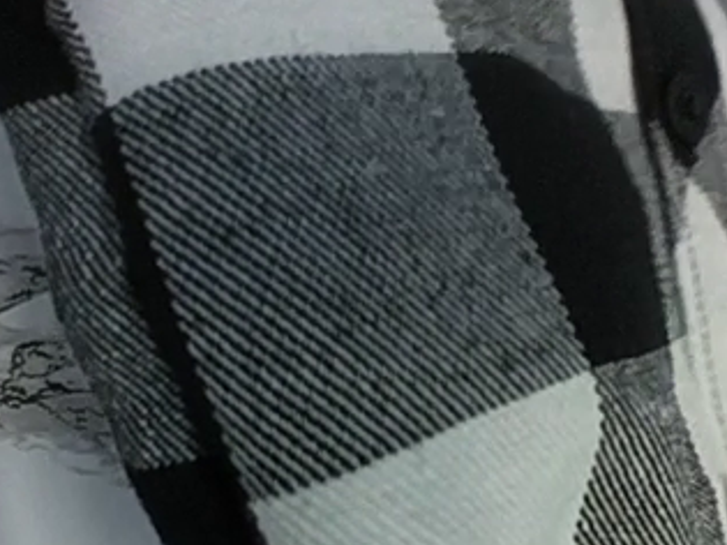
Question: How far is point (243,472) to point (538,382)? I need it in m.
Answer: Around 0.034 metres.

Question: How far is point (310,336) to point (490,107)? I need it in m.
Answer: Around 0.040 metres.

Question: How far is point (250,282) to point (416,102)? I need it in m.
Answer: Around 0.031 metres.

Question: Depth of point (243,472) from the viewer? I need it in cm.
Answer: It's 6.8 centimetres away.

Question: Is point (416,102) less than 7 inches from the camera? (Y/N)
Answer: Y

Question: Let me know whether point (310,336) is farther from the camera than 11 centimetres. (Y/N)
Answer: N

